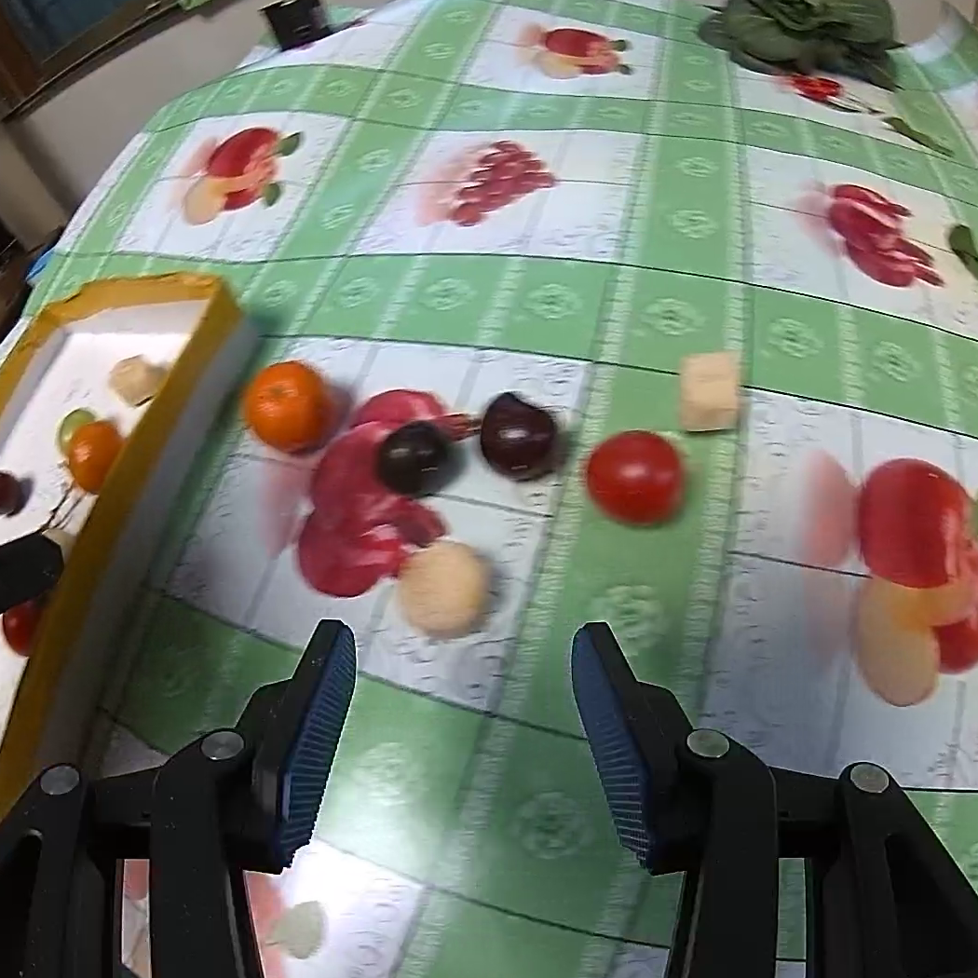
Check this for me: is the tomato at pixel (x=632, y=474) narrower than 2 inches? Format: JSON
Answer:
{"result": true}
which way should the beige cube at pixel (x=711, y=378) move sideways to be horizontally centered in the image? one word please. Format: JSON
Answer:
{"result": "left"}
